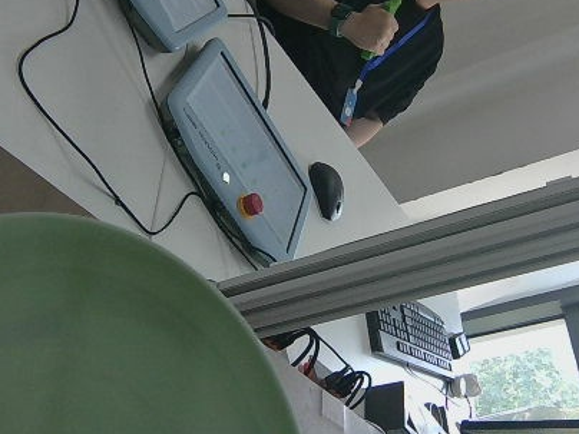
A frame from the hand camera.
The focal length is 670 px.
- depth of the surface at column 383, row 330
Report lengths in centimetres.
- 124.0cm
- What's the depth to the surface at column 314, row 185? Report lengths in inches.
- 46.7in
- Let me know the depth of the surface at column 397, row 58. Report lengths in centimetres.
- 170.0cm
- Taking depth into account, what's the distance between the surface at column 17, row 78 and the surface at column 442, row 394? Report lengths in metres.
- 1.163m
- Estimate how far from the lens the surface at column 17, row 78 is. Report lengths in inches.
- 24.8in
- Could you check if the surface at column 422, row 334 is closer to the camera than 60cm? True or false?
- False
